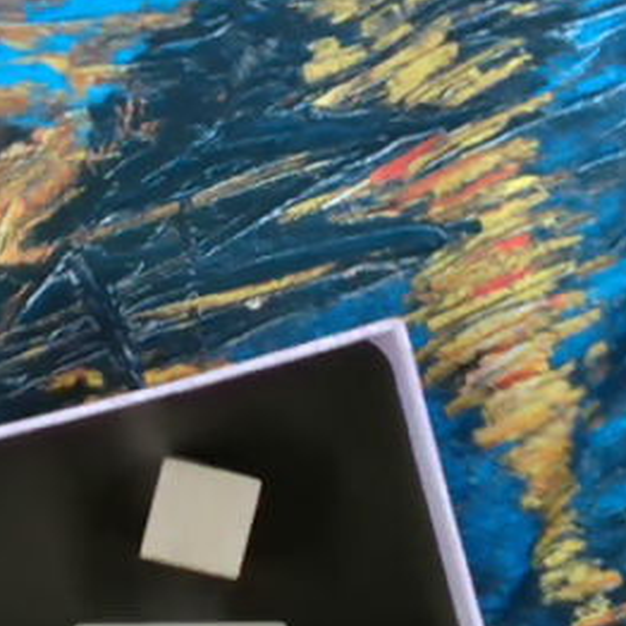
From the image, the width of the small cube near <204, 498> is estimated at 2.9 cm.
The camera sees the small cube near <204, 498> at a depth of 31.8 cm.
